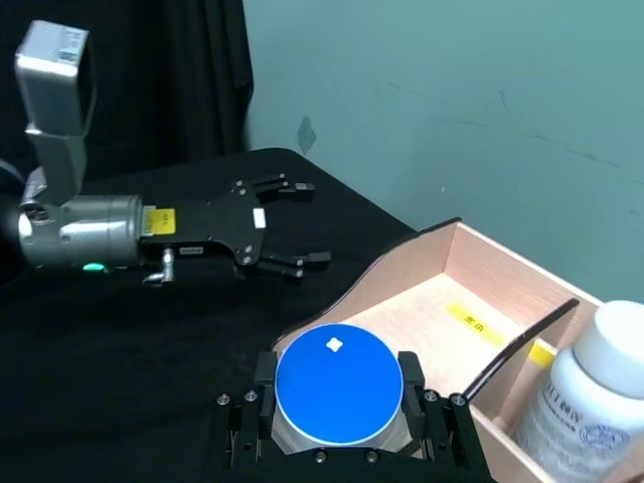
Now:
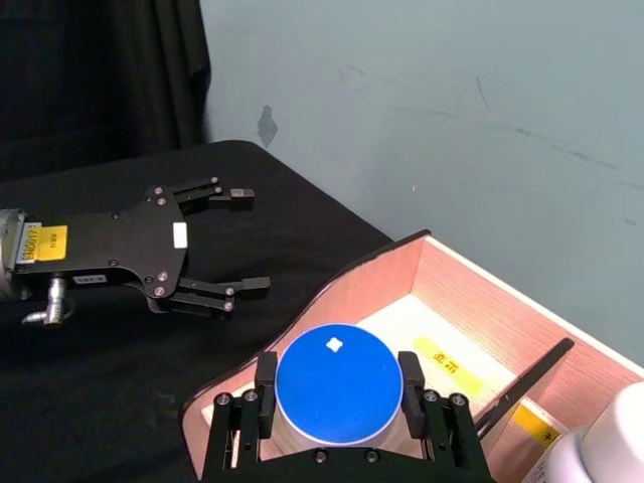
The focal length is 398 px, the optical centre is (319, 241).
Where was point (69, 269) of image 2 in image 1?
[178, 241]
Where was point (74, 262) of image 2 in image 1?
[181, 236]
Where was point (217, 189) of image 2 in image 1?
[285, 183]
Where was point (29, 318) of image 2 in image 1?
[150, 277]
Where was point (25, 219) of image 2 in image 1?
[143, 203]
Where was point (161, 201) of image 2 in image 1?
[242, 192]
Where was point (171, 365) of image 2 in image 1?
[239, 332]
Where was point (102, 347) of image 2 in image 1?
[180, 317]
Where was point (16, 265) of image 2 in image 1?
[141, 237]
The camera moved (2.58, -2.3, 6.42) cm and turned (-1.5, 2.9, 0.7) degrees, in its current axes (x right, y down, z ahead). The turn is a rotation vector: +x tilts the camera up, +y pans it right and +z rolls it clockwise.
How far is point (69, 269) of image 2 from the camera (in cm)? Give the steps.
Same point in image 1: (178, 241)
Lens distortion: small
With the camera's turn undone = (178, 241) rotated by (1.5, -2.9, -0.7) degrees = (155, 232)
Shift in x = 155 − 69 = 86 px
Pixels from centre = 155 − 319 = -164 px
Depth = (focal length × move right − pixels from centre × move ahead) ÷ shift = (398 × 2.58 − (-164) × 6.42) ÷ 86 = (1026.84 − (-1052.88)) ÷ 86 = 2079.72 ÷ 86 = 24.2 cm
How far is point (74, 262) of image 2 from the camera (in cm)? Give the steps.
Same point in image 1: (181, 236)
Lens distortion: small
With the camera's turn undone = (181, 236) rotated by (1.5, -2.9, -0.7) degrees = (158, 227)
Shift in x = 158 − 74 = 84 px
Pixels from centre = 158 − 319 = -161 px
Depth = (focal length × move right − pixels from centre × move ahead) ÷ shift = (398 × 2.58 − (-161) × 6.42) ÷ 84 = (1026.84 − (-1033.62)) ÷ 84 = 2060.46 ÷ 84 = 24.5 cm
